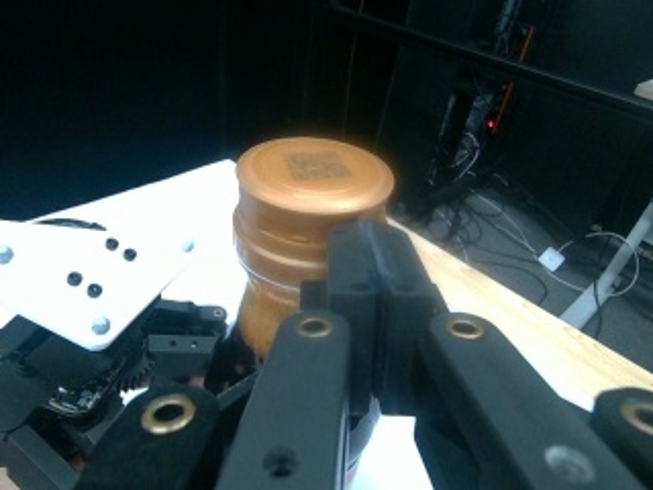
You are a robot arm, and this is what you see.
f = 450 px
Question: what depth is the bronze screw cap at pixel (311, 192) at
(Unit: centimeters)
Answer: Depth: 10.3 cm.

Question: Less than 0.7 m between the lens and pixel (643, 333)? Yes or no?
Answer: No

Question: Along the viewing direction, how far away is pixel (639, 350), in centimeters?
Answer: 136.0 cm.

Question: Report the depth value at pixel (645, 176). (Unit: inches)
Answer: Around 54.6 in.

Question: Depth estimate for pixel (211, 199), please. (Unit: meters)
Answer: Estimated at 0.532 m.

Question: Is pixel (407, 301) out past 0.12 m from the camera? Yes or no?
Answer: No

